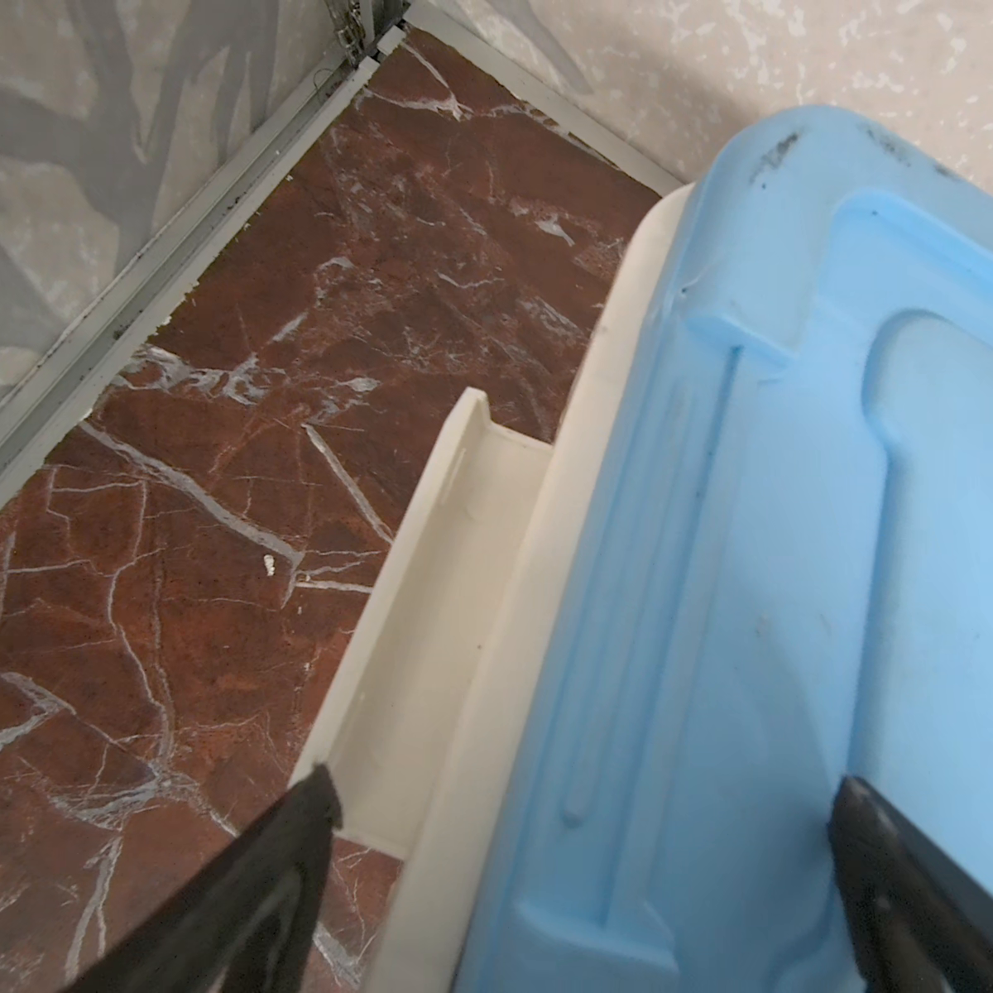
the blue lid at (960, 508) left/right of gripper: Right
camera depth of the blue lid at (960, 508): 0.124 m
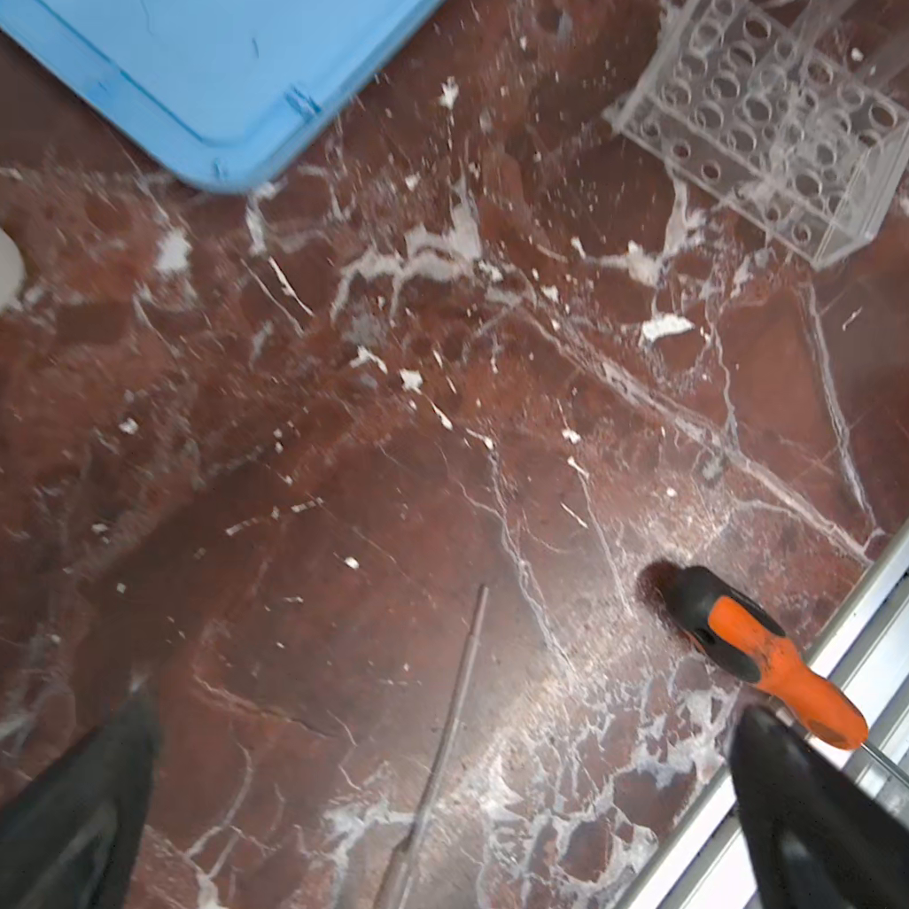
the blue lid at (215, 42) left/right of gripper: Left
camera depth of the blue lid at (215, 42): 0.292 m
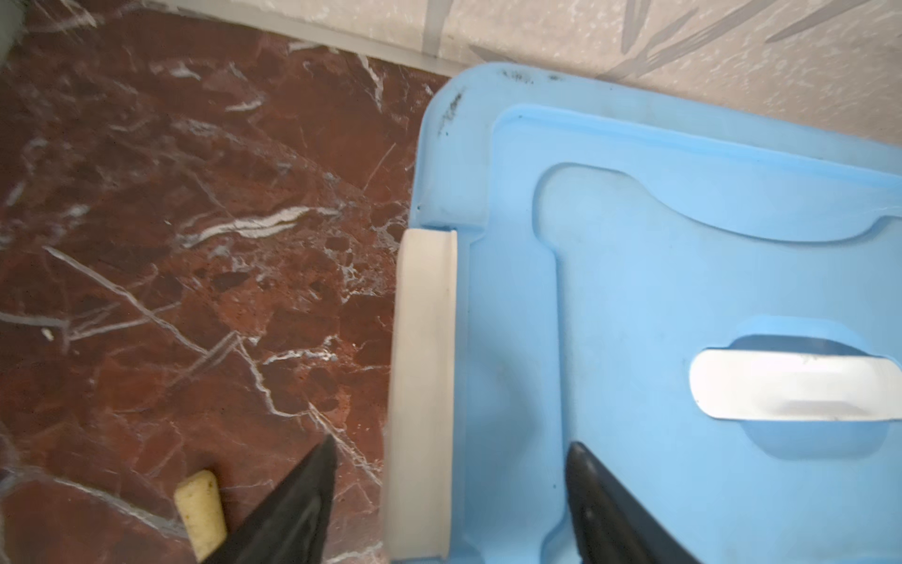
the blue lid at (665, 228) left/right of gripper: Right
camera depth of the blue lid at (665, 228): 0.132 m
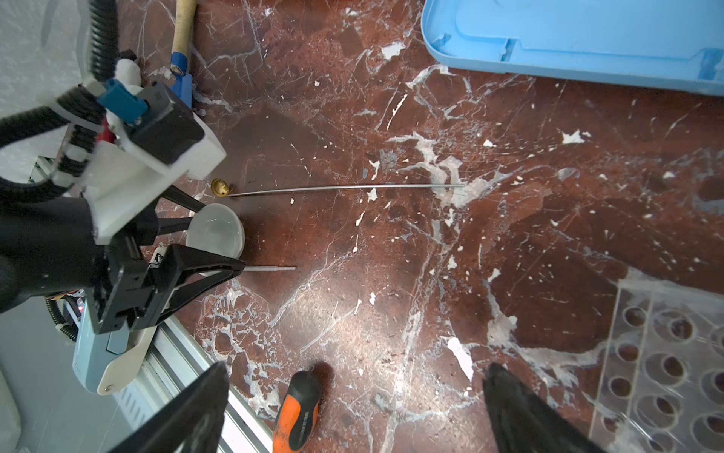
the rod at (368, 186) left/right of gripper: Right
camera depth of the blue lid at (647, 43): 0.156 m
